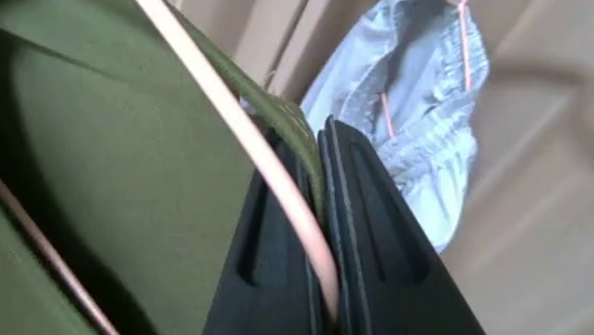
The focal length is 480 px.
Q1. I'd like the distance from the camera to the point at (254, 11).
A: 340.5cm B: 162.1cm C: 77.2cm D: 36.7cm
A1. C: 77.2cm

Q2. How far away does the point at (547, 323) sit from the point where this was shot?
A: 41.2cm B: 86.1cm
A2. B: 86.1cm

Q3. Estimate the camera's range to the point at (323, 77).
A: 75.1cm B: 39.2cm
A3. A: 75.1cm

